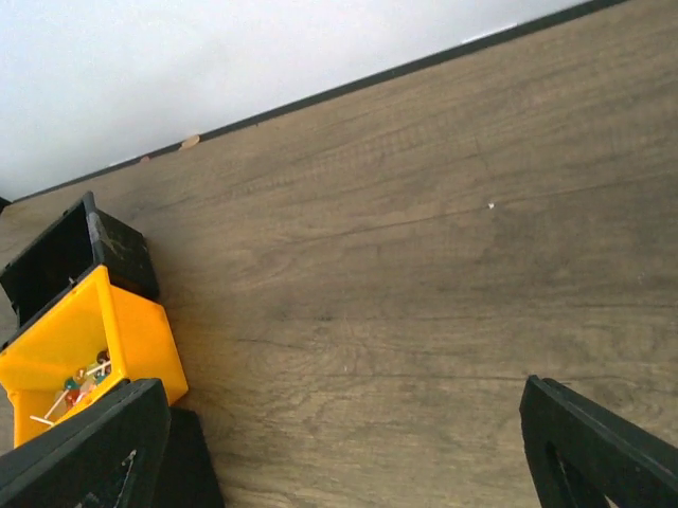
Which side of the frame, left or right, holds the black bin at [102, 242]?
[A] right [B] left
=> [B] left
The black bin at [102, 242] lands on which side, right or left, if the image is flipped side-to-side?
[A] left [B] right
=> [B] right
